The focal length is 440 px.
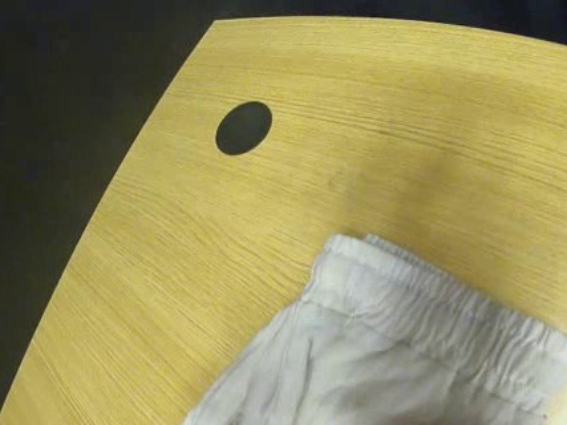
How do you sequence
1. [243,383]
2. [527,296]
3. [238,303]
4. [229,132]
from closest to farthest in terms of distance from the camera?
1. [527,296]
2. [243,383]
3. [238,303]
4. [229,132]

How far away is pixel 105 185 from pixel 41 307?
16.4cm

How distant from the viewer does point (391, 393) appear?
193mm

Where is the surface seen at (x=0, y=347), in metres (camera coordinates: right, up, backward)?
(-0.291, -0.155, -0.349)

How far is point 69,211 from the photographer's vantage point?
0.386 m

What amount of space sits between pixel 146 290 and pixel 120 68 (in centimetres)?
24.9

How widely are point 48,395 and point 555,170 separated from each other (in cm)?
46.4

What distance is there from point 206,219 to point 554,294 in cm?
24.9

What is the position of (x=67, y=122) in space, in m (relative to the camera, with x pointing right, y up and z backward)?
(-0.194, 0.101, -0.351)

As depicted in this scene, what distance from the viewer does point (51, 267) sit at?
1.260ft

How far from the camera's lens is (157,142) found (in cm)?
40.8

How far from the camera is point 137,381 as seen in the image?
286 millimetres

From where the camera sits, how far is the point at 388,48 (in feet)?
1.037

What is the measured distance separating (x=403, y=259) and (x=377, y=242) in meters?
0.021

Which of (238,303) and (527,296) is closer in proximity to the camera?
(527,296)

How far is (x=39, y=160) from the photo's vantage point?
33.8 centimetres

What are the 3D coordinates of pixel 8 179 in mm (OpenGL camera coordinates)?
(-236, 40, -316)

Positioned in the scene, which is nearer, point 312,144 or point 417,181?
point 417,181

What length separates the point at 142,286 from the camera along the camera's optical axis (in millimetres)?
329

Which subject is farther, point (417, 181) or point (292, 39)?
point (292, 39)

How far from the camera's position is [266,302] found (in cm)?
26.6

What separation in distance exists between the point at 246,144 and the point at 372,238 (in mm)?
147

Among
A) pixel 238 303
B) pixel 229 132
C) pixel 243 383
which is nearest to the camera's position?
pixel 243 383
